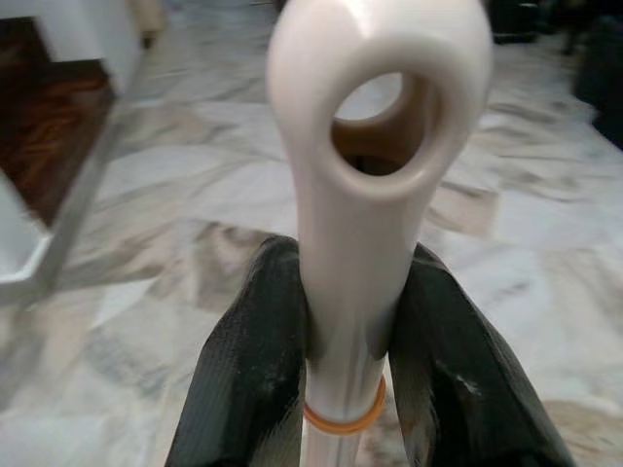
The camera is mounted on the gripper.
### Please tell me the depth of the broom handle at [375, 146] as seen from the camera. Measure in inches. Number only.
2.6

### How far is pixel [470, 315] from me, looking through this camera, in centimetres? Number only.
6.7

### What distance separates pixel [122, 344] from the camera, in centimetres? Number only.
91.7

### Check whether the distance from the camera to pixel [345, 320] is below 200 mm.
Yes

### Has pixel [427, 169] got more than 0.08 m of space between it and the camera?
No

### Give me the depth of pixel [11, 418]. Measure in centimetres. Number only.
82.1

